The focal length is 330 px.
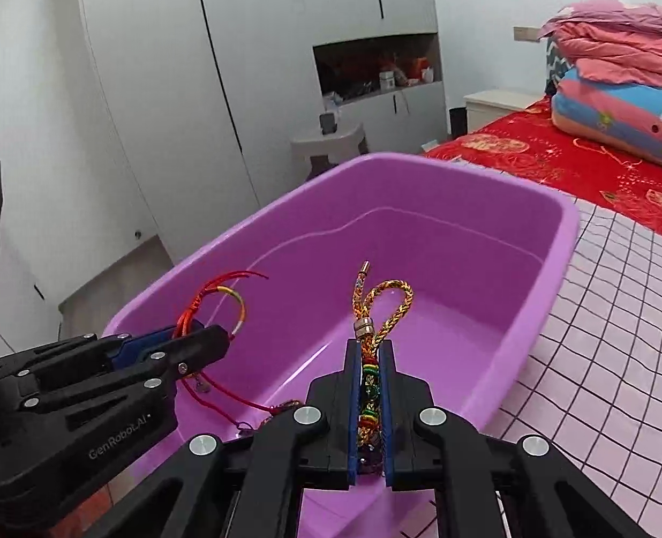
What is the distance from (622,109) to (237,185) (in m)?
1.612

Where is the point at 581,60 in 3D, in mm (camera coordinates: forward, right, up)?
(633, 741, 659)

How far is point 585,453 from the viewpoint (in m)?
0.211

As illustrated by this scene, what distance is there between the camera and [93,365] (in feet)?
0.446

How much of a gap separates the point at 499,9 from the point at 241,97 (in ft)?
5.233

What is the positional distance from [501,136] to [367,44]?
1.595m

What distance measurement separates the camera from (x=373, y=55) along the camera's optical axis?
197.1 centimetres

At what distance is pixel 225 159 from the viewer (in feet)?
4.736

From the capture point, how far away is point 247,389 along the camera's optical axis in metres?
0.339

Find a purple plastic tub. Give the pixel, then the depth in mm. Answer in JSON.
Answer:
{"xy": [542, 286], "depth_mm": 158}

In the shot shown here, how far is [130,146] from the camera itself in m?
1.159

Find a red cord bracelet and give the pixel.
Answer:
[216, 299]

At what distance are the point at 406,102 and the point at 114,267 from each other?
220.1cm

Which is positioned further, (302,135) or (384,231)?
(302,135)

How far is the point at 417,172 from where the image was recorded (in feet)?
1.093

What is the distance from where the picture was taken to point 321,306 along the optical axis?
1.263 feet

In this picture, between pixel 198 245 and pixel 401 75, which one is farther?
pixel 401 75

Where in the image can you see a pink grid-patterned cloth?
(660,366)

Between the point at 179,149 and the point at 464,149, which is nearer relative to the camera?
the point at 464,149

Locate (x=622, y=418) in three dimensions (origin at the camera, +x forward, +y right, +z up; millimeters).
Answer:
(216, 301, -159)
